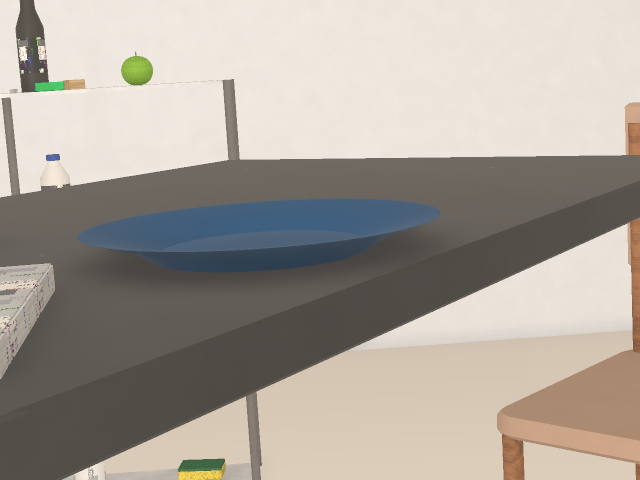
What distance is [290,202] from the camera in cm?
76.7

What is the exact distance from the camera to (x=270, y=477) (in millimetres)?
2663

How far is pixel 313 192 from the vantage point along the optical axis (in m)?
0.984

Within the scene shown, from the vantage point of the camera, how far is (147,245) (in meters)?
0.680

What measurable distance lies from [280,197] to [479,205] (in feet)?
0.658

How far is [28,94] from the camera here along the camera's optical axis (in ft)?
7.827

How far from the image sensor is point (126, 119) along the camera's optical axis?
3.653 m

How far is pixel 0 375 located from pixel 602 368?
1421 mm

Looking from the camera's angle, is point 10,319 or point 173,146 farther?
point 173,146

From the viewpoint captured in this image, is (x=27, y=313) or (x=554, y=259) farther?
(x=554, y=259)

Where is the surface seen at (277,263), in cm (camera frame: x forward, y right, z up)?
(60.4, -2.2, -1.2)

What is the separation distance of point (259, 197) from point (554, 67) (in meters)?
2.898

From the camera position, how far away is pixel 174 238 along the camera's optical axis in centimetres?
70.8

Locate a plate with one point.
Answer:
(259,233)

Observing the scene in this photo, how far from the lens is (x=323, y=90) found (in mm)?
3674

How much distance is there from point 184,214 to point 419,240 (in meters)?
0.163

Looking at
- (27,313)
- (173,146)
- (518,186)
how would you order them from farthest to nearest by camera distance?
(173,146) → (518,186) → (27,313)

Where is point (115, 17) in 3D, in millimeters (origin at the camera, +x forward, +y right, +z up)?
(3606, -645, 702)
